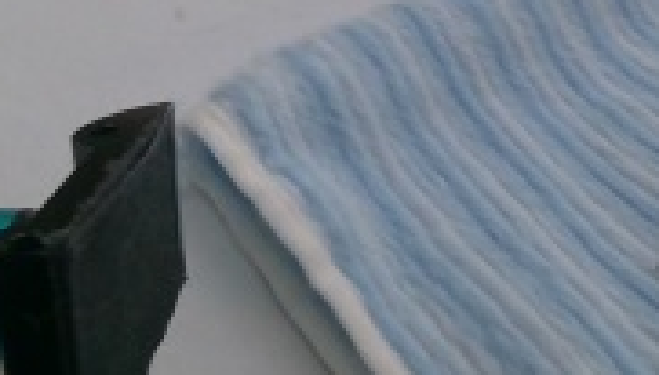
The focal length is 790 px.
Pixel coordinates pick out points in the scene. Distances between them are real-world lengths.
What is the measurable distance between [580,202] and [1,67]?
0.149 meters

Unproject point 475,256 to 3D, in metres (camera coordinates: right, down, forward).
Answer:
(0.034, 0.016, 0.187)

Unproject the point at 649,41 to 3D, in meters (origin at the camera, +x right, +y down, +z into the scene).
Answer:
(0.103, -0.047, 0.248)

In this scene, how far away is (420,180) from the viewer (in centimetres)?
19.8

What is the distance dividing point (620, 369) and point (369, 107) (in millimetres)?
87

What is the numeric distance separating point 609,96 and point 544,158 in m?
0.037

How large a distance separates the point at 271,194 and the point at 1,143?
62 mm

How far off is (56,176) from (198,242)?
35 mm

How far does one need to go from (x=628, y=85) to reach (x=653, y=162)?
0.096ft

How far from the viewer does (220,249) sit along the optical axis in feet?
0.576

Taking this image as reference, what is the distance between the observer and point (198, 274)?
0.171 metres

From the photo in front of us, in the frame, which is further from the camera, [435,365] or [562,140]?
[562,140]

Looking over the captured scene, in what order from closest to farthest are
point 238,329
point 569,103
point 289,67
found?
point 238,329
point 289,67
point 569,103

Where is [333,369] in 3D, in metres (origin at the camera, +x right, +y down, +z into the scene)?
(0.001, 0.037, 0.165)

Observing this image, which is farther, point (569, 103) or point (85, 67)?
point (569, 103)

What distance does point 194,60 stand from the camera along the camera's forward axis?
0.676 feet

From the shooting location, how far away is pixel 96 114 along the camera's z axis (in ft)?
0.623

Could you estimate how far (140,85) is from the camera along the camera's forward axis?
198mm

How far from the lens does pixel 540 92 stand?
224 mm

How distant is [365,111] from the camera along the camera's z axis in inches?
8.09

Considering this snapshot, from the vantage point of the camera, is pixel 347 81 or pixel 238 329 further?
pixel 347 81

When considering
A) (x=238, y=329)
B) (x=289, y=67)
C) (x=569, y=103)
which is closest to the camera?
(x=238, y=329)

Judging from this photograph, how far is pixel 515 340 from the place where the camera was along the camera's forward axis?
0.578 feet
